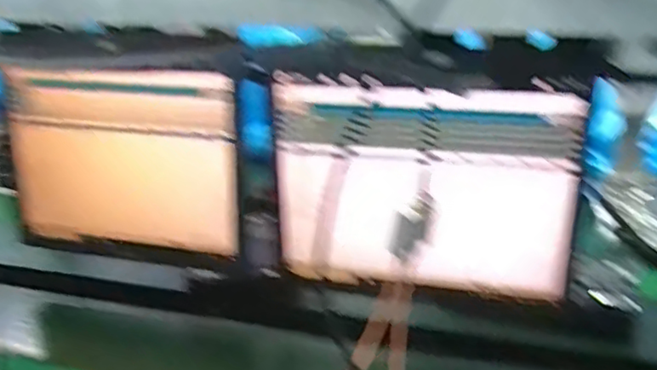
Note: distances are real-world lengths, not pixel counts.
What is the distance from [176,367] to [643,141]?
0.949 meters

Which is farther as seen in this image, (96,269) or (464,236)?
(96,269)

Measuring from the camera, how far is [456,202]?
28.32 inches

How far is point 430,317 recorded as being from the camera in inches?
32.65

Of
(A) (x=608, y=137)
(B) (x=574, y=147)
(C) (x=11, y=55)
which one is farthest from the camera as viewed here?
(A) (x=608, y=137)

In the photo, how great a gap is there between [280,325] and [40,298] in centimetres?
32.8

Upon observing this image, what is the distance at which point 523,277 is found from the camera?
2.388 ft

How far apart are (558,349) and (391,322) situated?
0.730ft

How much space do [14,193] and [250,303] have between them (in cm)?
61.1

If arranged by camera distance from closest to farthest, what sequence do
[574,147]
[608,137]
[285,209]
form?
[574,147] → [285,209] → [608,137]

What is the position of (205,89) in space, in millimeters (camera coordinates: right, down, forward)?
(-155, -120, 791)

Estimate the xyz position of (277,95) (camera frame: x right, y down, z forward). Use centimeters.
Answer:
(-5.8, -10.2, 71.7)

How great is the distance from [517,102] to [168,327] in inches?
20.69

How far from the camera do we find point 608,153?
3.965 ft

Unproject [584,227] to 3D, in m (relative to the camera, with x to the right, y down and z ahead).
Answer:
(0.512, 0.084, 1.254)

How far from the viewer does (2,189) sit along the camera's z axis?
1185 mm

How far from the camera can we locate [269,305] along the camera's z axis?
84.2cm

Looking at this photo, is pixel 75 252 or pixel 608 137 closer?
pixel 75 252

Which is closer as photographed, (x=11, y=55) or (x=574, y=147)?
(x=11, y=55)

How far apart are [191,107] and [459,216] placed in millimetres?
361

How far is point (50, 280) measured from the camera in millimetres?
875

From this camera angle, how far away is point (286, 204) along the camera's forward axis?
79.2 cm

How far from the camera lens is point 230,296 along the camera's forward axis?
0.855m
